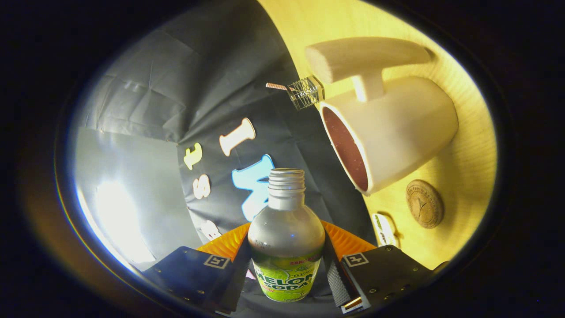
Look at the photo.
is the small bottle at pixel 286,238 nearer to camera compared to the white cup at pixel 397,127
No
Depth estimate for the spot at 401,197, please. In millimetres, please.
Around 180 mm
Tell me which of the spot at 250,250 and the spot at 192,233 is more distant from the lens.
The spot at 192,233
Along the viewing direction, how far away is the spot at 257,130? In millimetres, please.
Around 802 mm
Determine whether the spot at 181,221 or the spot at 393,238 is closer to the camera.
The spot at 393,238
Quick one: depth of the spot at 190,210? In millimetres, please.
Around 1007 mm
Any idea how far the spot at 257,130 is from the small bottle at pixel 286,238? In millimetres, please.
Around 787 mm
